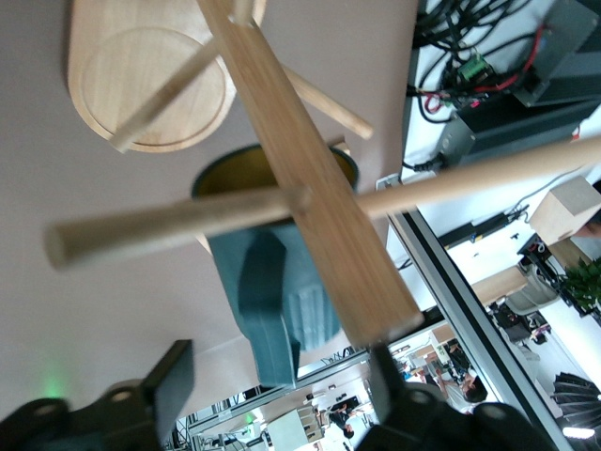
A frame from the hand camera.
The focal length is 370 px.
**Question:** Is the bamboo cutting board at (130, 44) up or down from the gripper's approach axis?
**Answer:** Up

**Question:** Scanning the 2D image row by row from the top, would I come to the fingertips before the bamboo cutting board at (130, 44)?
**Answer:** No

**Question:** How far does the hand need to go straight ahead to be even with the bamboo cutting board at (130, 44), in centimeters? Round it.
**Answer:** 13 cm

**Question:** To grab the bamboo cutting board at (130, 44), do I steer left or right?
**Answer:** Left

